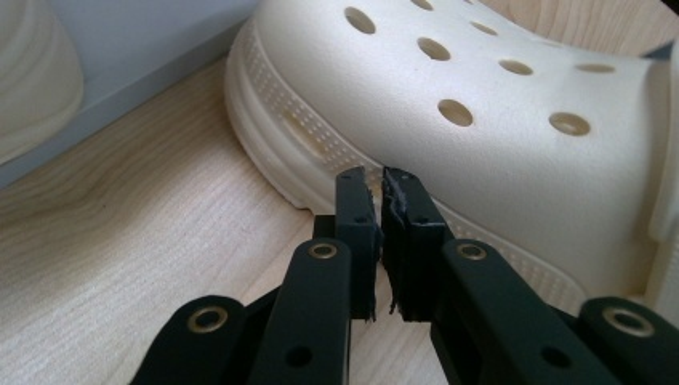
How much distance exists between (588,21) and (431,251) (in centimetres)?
30.8

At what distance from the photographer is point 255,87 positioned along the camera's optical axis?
112 mm

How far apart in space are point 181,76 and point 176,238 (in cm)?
6.7

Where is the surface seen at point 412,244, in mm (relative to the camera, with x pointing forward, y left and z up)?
(77, -16, -12)

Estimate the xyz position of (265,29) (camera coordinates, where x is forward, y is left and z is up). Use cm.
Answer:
(12.4, 2.6, 5.8)

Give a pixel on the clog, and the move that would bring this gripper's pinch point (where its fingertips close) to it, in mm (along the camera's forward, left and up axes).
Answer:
(479, 121), offset (-17, -28, 26)

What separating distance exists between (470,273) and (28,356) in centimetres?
11.9

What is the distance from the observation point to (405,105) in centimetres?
9.7

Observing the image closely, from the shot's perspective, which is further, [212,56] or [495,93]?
[212,56]

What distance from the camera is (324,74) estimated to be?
0.110 metres

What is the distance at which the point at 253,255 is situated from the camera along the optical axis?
0.125 meters

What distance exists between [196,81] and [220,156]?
0.037 m

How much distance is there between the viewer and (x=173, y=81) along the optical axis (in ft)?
0.458

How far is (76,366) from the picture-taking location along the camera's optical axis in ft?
0.322

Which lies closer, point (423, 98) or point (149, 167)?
point (423, 98)

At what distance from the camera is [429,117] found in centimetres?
9.6

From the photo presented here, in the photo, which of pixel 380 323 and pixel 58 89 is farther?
pixel 380 323

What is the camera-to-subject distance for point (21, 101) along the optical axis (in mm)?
85
